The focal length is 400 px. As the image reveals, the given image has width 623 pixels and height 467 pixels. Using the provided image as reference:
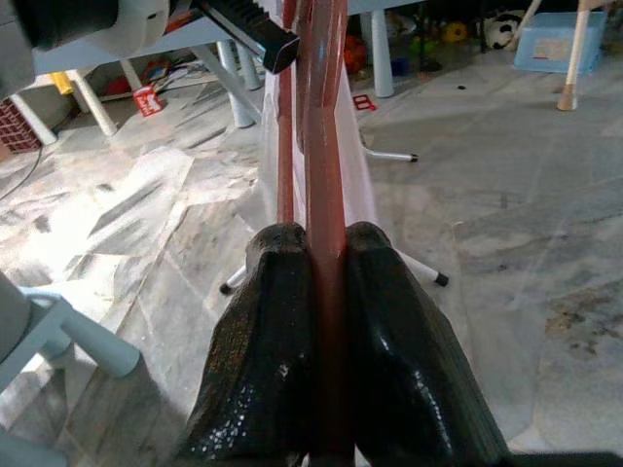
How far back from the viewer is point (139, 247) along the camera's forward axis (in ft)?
4.336

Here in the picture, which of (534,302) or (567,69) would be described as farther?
(567,69)

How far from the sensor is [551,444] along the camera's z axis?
27.27 inches

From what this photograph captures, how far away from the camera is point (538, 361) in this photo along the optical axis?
79.2 centimetres

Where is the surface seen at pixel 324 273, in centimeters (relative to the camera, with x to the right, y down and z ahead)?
(0.2, 0.8, 7.3)

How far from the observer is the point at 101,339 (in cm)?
94.1

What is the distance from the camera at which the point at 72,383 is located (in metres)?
1.011

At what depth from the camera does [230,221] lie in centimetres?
131.2

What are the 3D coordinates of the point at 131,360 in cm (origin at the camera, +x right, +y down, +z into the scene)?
(-44.9, 32.3, 98.6)

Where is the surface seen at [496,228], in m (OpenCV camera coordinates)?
(0.494, -0.009, 1.048)

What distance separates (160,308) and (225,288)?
203 mm

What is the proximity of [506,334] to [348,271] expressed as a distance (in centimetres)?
90.0

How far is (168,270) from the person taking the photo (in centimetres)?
121.1

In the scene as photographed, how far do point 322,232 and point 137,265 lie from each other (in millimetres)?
1312

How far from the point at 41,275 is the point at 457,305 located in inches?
52.18

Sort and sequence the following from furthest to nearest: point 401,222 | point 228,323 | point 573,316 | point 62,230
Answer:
point 62,230
point 401,222
point 573,316
point 228,323

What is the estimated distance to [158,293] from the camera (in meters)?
1.158

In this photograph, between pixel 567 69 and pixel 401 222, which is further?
pixel 567 69

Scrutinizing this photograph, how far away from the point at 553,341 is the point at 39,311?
3.532ft

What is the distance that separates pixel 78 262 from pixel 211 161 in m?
0.612

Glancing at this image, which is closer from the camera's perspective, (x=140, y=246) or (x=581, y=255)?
(x=581, y=255)

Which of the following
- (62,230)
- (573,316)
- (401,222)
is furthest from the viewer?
(62,230)

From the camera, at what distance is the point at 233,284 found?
1080 millimetres
